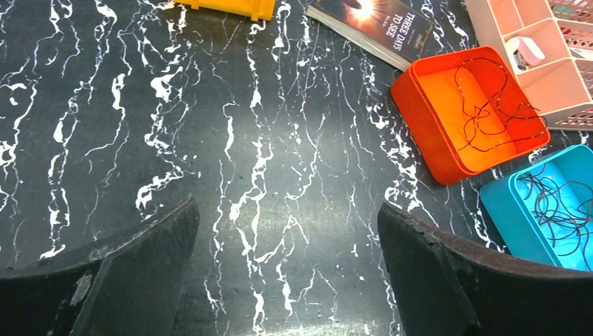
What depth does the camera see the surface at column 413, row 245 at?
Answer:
10.7 cm.
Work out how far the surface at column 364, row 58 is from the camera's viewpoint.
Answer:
49.6 cm.
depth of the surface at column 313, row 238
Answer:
38.1 cm.
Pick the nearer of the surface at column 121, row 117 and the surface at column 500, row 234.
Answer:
The surface at column 121, row 117.
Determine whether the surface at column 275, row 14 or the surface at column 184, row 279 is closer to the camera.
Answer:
The surface at column 184, row 279.
